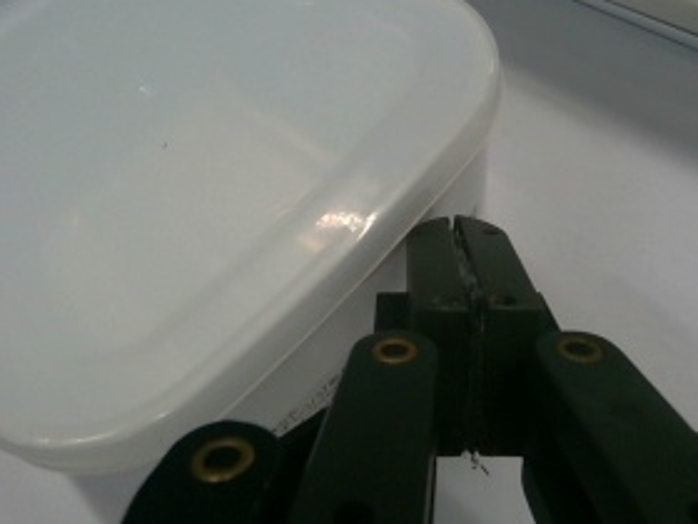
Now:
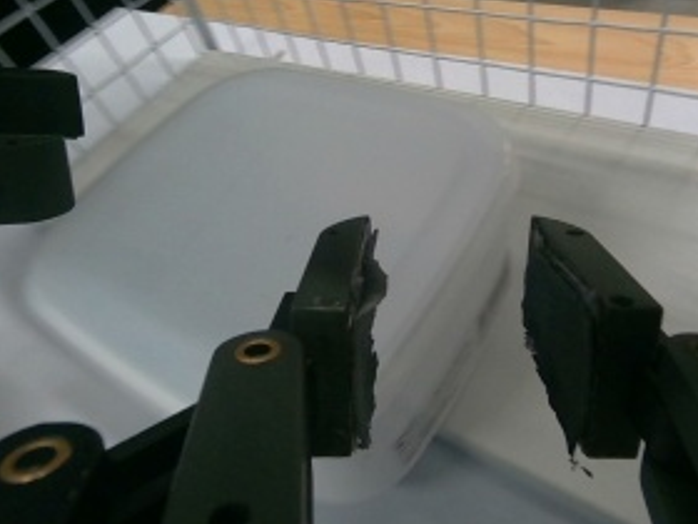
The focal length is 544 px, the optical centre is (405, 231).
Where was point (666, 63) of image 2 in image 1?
out of view
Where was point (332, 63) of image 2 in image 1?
out of view
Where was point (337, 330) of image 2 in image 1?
on the gripper
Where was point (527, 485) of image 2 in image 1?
out of view
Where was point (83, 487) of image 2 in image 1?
on the gripper
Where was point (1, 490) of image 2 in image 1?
on the gripper
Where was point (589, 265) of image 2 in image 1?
on the gripper
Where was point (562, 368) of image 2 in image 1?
on the gripper
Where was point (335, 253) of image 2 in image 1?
on the gripper
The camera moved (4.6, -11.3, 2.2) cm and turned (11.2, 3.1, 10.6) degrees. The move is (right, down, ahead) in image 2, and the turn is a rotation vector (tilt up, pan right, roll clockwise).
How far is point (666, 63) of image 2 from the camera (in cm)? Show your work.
Match in image 1: out of view, so can't triangulate
Depth by eye: about 29.5 cm
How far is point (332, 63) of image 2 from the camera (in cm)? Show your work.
Match in image 1: out of view, so can't triangulate
Depth by eye: about 33.3 cm
